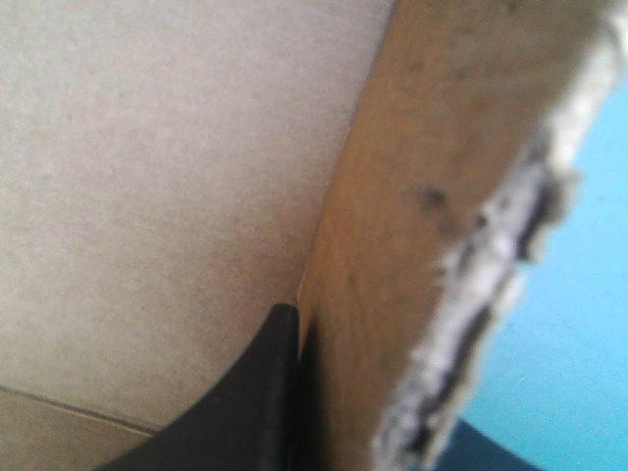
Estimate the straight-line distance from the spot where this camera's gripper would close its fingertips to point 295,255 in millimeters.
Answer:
37

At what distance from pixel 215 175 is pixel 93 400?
8.7cm

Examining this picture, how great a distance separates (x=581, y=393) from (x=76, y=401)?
0.170 metres

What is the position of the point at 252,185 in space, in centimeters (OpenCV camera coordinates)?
(-1.9, -0.8, 15.1)

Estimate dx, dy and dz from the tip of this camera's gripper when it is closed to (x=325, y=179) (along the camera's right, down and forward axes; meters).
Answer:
(0.002, -0.043, 0.029)

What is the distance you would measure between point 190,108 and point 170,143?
0.012 meters

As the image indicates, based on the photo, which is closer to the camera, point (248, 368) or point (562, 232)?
point (248, 368)

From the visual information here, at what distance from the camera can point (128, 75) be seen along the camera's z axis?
144mm

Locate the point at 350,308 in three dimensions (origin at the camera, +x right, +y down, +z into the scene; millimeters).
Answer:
(7, 18, 92)

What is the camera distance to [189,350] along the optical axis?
16.0 cm

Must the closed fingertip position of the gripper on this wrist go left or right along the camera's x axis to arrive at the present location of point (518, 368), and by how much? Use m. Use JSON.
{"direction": "right", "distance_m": 0.068}

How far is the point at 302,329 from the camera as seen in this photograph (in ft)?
0.397

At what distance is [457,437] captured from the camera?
0.223 ft

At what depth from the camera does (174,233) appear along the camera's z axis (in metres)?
0.153

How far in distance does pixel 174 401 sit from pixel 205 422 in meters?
0.104

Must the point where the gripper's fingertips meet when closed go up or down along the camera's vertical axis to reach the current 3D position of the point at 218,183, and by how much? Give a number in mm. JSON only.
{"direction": "up", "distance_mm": 41}

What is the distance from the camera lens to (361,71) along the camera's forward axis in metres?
0.146

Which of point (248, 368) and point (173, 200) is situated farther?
point (173, 200)

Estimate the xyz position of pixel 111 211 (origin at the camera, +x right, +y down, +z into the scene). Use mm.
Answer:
(-63, 0, 151)

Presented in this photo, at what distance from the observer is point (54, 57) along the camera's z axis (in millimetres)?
143

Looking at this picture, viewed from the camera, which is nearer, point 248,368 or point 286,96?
point 248,368

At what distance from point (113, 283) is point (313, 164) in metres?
0.074

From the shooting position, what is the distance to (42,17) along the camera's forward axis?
0.463 ft

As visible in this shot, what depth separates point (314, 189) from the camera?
15.2 cm
